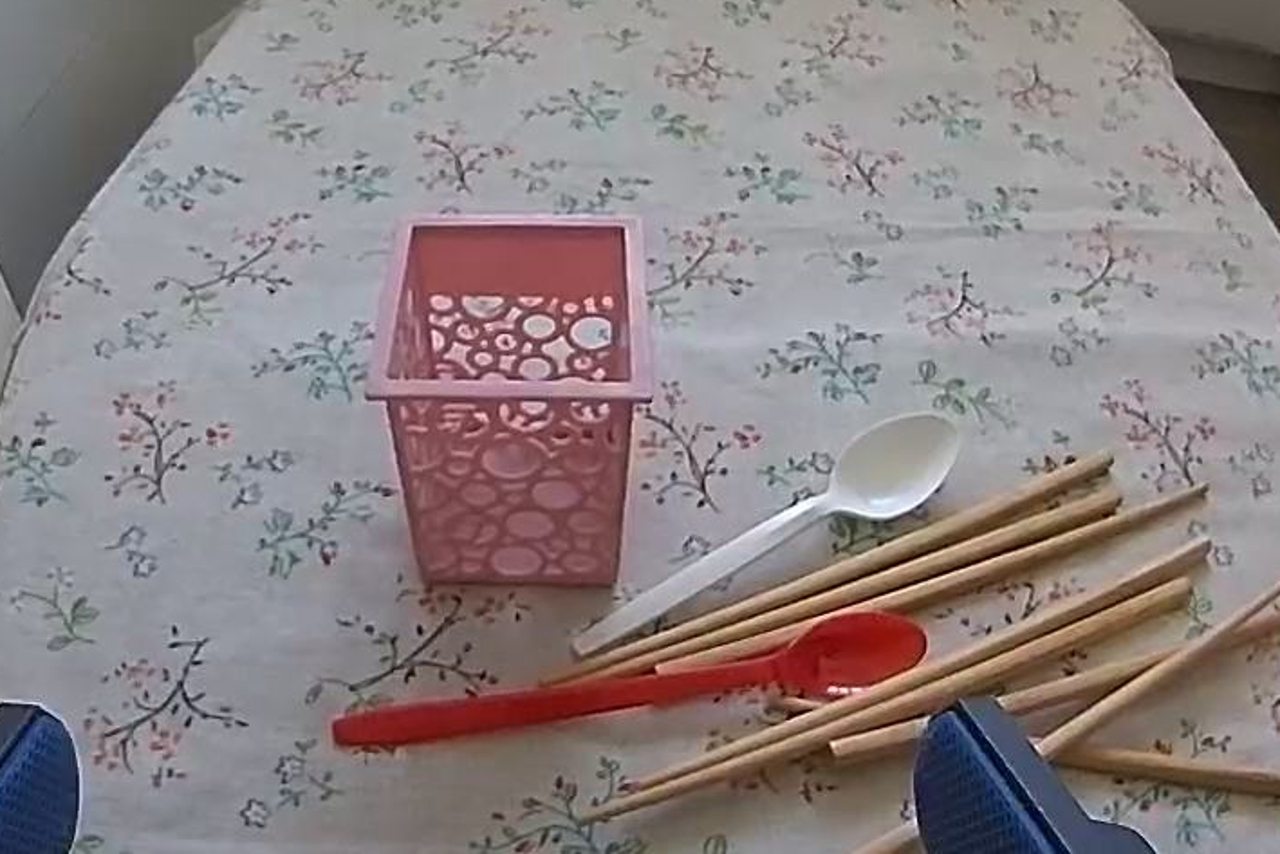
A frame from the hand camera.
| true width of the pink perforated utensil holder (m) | 0.071 |
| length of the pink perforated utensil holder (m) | 0.118 |
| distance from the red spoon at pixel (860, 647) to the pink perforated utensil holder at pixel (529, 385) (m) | 0.143 |
